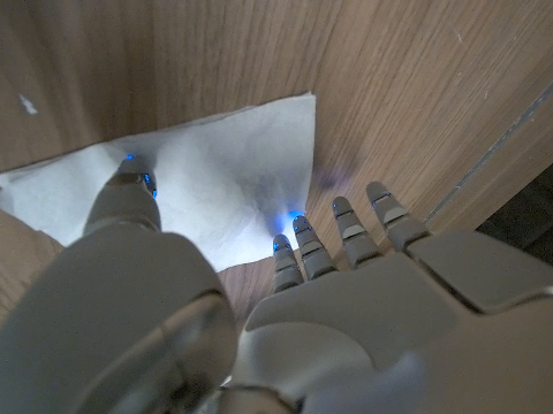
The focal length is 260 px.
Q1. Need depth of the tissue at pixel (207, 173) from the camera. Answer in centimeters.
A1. That's 16.0 centimeters.

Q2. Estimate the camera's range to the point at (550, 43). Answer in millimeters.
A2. About 195 millimeters from the camera.

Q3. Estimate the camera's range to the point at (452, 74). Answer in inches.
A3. Close to 7.1 inches.

